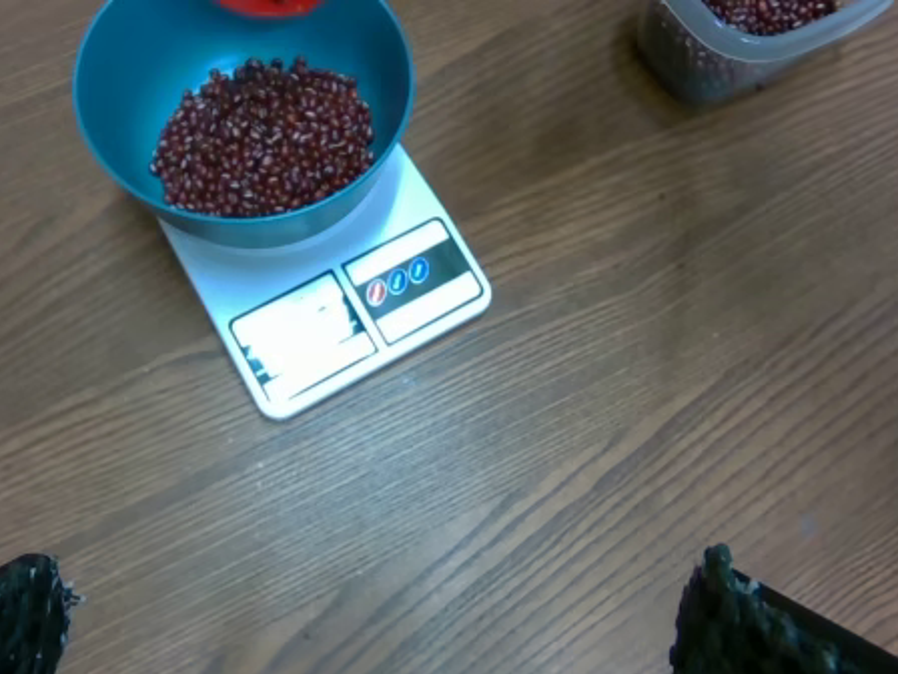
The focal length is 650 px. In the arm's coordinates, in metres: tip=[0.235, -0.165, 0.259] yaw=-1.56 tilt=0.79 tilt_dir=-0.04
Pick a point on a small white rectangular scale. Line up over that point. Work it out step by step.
Small white rectangular scale: at (325, 303)
Where the gripper would land: (351, 586)
Gap right in the picture ~ -0.019 m
Gap up in the picture ~ 0.153 m
Picture right, in the arm's axes = (cos(yaw), sin(yaw)) = (cos(-1.56), sin(-1.56)) = (0.011, -1.000)
Picture up, in the arm's axes = (-sin(yaw), cos(yaw)) = (1.000, 0.011)
Move = gap right * picture right + gap up * picture up = -0.019 * (0.011, -1.000) + 0.153 * (1.000, 0.011) = (0.153, 0.021) m
Target = tip + move = (0.235, -0.165) + (0.153, 0.021) = (0.388, -0.144) m
Distance to move = sqrt(0.153**2 + 0.021**2) = 0.154 m
Already lined up (within 0.02 m)? 0.154 >= 0.02, so no
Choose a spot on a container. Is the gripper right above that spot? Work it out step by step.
Container: at (708, 59)
Where the gripper would land: (351, 586)
Gap right in the picture ~ 0.211 m
Gap up in the picture ~ 0.311 m
Picture right, in the arm's axes = (cos(yaw), sin(yaw)) = (cos(-1.56), sin(-1.56)) = (0.011, -1.000)
Picture up, in the arm's axes = (-sin(yaw), cos(yaw)) = (1.000, 0.011)
Move = gap right * picture right + gap up * picture up = 0.211 * (0.011, -1.000) + 0.311 * (1.000, 0.011) = (0.313, -0.208) m
Target = tip + move = (0.235, -0.165) + (0.313, -0.208) = (0.548, -0.373) m
Distance to move = sqrt(0.313**2 + (-0.208)**2) = 0.376 m
Lined up (within 0.02 m)? 0.376 >= 0.02, so no
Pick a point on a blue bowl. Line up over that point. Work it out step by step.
Blue bowl: at (155, 41)
Where the gripper would land: (351, 586)
Gap right in the picture ~ -0.117 m
Gap up in the picture ~ 0.282 m
Picture right, in the arm's axes = (cos(yaw), sin(yaw)) = (cos(-1.56), sin(-1.56)) = (0.011, -1.000)
Picture up, in the arm's axes = (-sin(yaw), cos(yaw)) = (1.000, 0.011)
Move = gap right * picture right + gap up * picture up = -0.117 * (0.011, -1.000) + 0.282 * (1.000, 0.011) = (0.281, 0.120) m
Target = tip + move = (0.235, -0.165) + (0.281, 0.120) = (0.516, -0.045) m
Distance to move = sqrt(0.281**2 + 0.120**2) = 0.306 m
Already lined up (within 0.02 m)? 0.306 >= 0.02, so no
